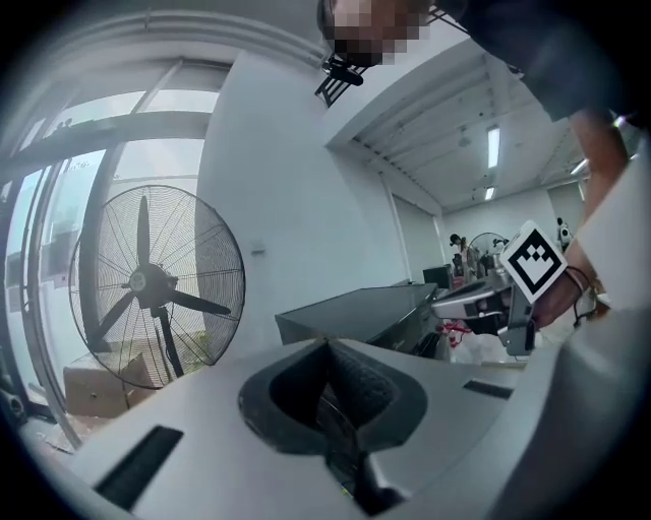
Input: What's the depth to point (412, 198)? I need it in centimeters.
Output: Looks like 313.1 centimeters.
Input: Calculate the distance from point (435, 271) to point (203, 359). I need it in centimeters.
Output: Around 295.1 centimeters, point to point.
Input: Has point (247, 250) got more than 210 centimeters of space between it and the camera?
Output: no
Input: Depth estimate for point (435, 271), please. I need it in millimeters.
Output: Around 2214 millimeters.
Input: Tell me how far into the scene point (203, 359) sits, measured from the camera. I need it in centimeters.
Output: It's 44.9 centimeters away.
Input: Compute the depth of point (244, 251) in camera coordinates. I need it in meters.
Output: Roughly 0.899 meters from the viewpoint.
